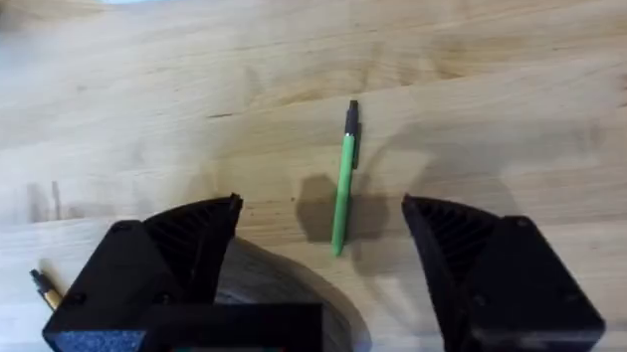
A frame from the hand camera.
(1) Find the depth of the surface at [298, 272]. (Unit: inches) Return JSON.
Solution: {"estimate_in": 14.1}
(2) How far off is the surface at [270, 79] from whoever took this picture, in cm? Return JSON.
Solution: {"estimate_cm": 36.5}
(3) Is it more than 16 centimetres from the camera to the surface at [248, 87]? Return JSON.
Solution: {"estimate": true}
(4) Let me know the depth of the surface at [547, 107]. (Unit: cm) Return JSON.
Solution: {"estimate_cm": 30.8}
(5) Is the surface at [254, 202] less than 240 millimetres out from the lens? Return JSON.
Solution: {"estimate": false}
